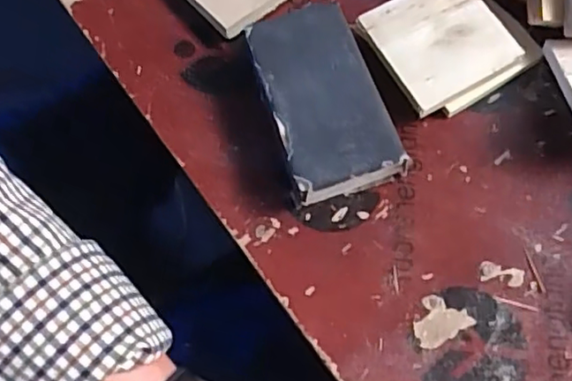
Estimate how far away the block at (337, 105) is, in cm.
43.4
